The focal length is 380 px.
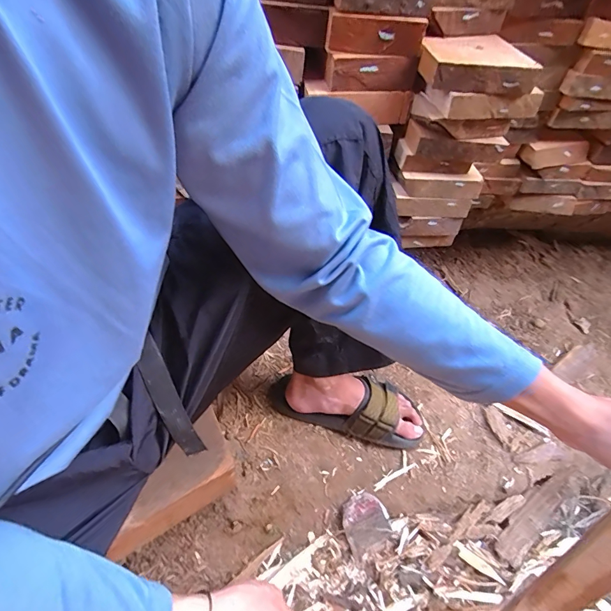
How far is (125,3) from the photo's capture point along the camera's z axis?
180mm

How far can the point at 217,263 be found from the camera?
15.07 inches

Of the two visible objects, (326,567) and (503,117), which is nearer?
(503,117)

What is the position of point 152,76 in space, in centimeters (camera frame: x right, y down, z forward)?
(-8.0, -12.0, 20.2)

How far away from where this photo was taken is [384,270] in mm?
343

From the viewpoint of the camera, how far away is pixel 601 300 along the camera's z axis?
922 mm

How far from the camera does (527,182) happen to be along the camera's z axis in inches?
28.07

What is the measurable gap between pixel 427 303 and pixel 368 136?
178 mm

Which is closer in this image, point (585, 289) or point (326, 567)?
point (326, 567)

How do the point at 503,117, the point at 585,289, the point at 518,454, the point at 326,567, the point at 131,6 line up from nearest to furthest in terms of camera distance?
the point at 131,6 → the point at 503,117 → the point at 326,567 → the point at 518,454 → the point at 585,289

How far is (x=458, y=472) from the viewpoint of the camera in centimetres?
64.7

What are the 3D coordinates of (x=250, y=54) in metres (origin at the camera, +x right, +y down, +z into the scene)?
(-0.033, -0.153, 0.234)

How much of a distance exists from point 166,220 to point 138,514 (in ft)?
1.252

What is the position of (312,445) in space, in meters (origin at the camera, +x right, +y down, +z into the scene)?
(0.012, 0.238, 0.655)

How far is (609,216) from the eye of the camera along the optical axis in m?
0.874

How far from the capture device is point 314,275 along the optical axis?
0.337m

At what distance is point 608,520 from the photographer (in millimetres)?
324

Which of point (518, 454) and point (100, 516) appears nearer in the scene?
point (100, 516)

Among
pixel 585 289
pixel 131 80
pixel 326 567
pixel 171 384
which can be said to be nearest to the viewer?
pixel 131 80

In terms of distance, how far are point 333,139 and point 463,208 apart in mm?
319

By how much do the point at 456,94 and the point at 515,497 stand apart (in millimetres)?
628

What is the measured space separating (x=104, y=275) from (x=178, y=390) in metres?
0.178

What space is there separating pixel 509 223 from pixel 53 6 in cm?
92.5
